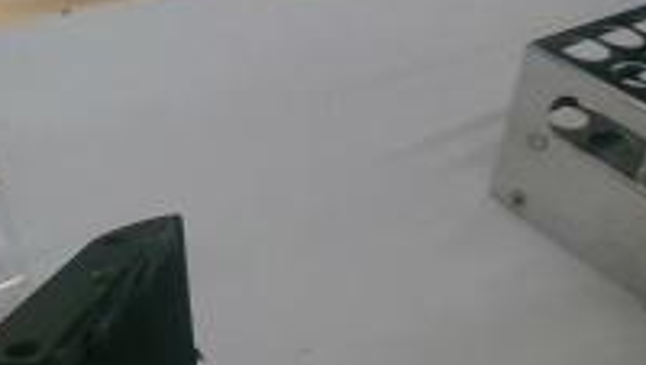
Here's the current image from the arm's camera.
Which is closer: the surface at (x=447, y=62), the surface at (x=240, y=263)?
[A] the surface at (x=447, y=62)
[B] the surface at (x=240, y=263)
B
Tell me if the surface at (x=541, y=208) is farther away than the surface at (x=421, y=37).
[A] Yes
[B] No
B
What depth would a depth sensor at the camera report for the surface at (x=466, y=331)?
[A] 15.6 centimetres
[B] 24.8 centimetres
B
